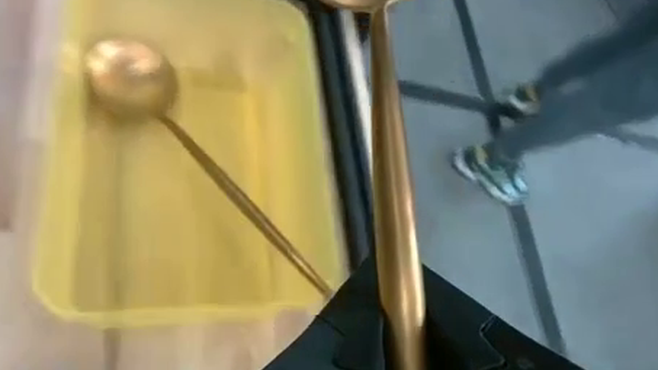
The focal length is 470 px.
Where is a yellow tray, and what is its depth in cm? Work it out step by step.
Location: (156, 257)
Edges: (51, 136), (329, 166)
Size in the image = sqrt((329 - 51)**2 + (166 - 136)**2) = 280 px
Actual size ~ 15.6 cm
Depth = focal length * actual size / size in the image = 470 * 15.6 / 280 = 26.2 cm
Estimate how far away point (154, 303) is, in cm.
24.8
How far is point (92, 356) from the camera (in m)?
0.226
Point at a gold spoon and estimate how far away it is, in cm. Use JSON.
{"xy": [130, 71], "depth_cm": 27.5}
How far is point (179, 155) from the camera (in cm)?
28.6
